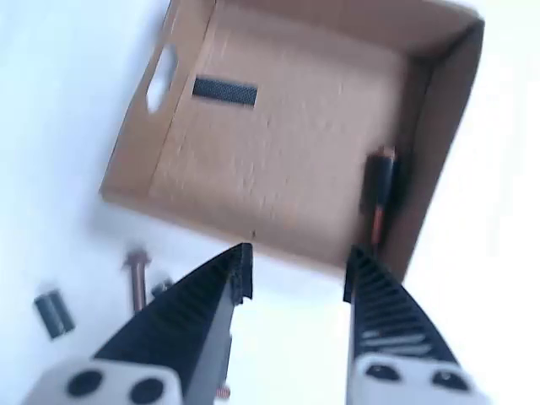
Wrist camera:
[INFO] line length the spot at x=25, y=213 to the black strip at x=224, y=90: 178 mm
[INFO] the black strip at x=224, y=90 depth estimate: 290 mm
[INFO] camera-to-spot at x=288, y=212 distance: 283 mm
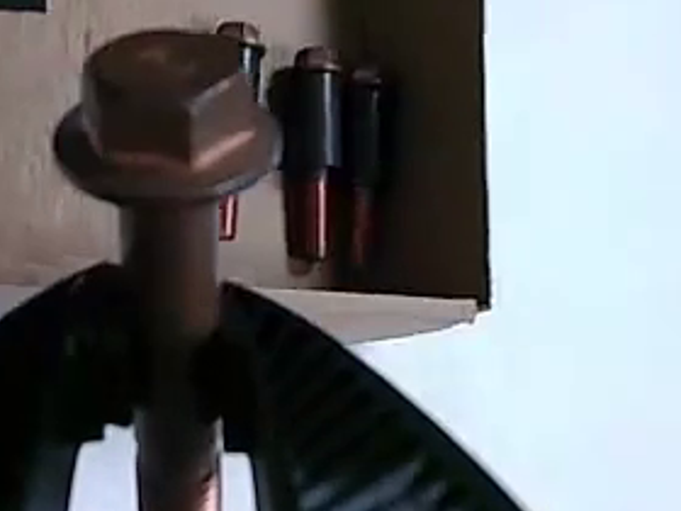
[INFO] line length the spot at x=436, y=83 to the copper bolt at x=173, y=154: 289 mm
[INFO] the spot at x=186, y=334 depth estimate: 121 mm
[INFO] camera-to-spot at x=429, y=154 distance: 383 mm
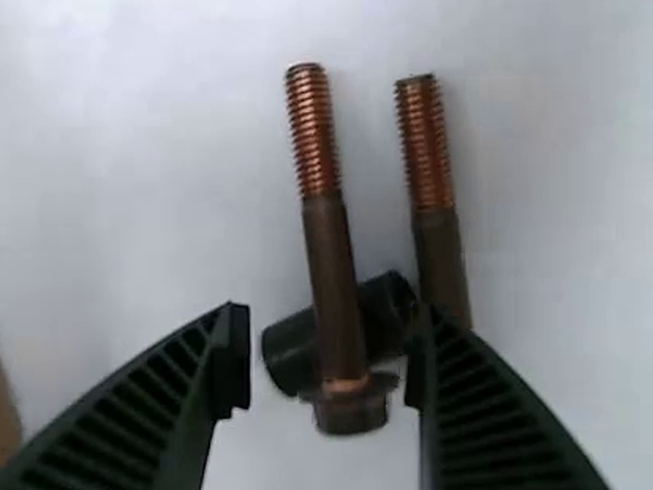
[INFO] line length the spot at x=372, y=378 to the table at x=603, y=40: 79 mm
[INFO] the table at x=603, y=40 depth estimate: 137 mm
[INFO] camera-to-spot at x=57, y=403 distance: 200 mm
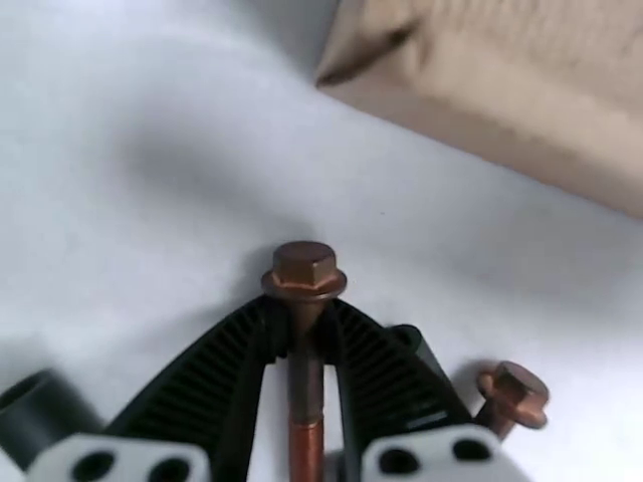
[INFO] line length the copper hex-head bolt at x=305, y=273 to the spot at x=414, y=270: 37 mm
[INFO] the spot at x=414, y=270 depth estimate: 127 mm
[INFO] camera-to-copper hex-head bolt at x=305, y=273 distance: 106 mm
